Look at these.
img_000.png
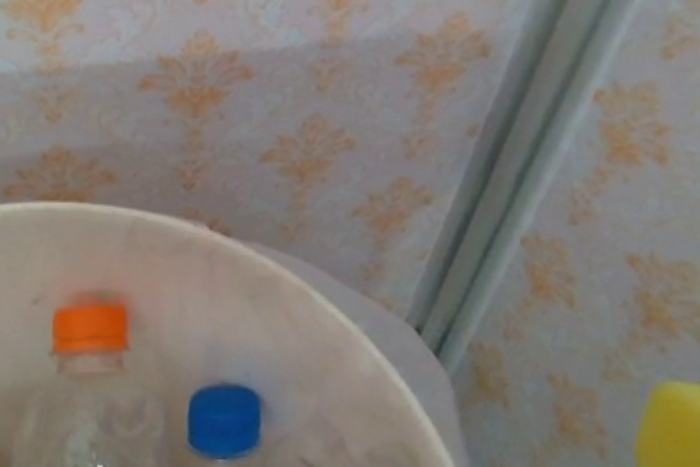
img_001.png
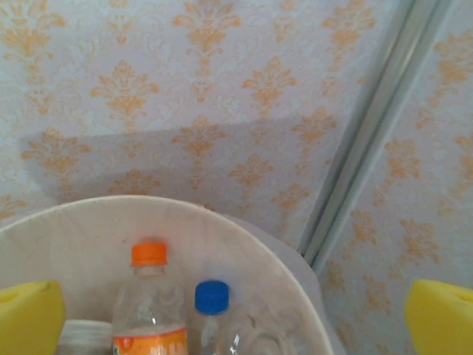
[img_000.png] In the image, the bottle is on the left.
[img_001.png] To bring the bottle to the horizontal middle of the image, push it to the right.
